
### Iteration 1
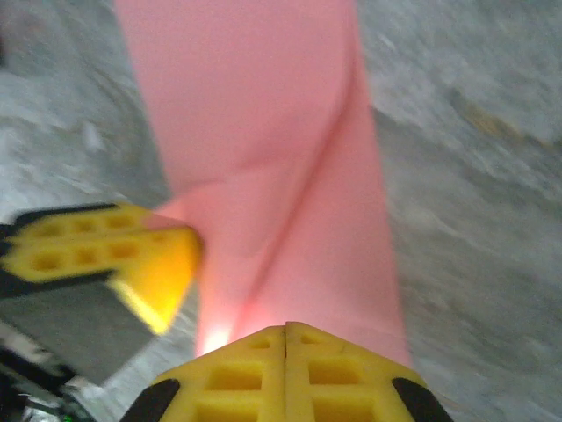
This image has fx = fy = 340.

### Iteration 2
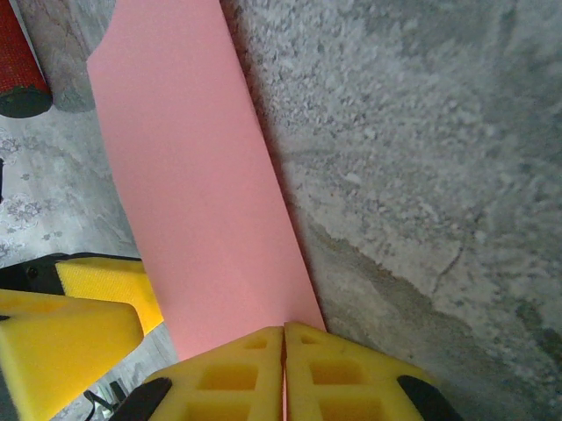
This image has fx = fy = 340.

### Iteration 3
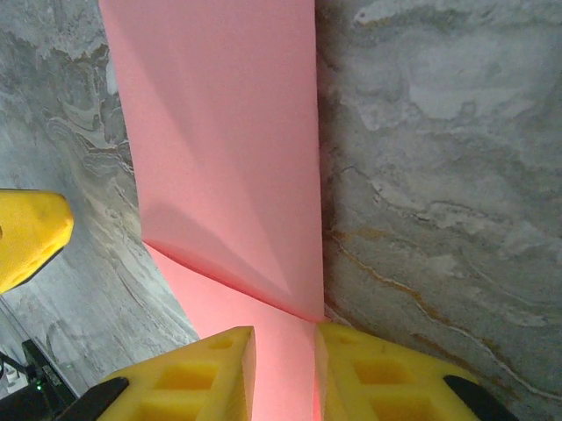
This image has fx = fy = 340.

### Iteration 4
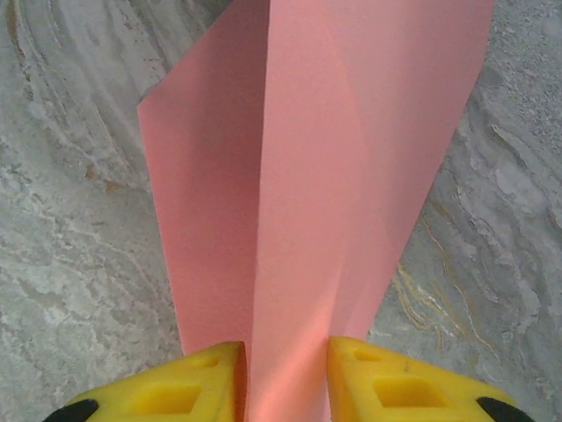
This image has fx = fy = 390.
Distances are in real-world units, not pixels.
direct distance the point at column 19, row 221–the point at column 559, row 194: 19.2 centimetres
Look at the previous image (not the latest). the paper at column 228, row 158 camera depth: 10.7 centimetres
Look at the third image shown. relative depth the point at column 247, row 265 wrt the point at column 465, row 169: 4.8 centimetres
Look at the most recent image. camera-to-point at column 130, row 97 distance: 12.6 centimetres
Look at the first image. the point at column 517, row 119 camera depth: 6.6 centimetres
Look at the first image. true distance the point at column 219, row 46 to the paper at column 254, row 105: 2.4 centimetres
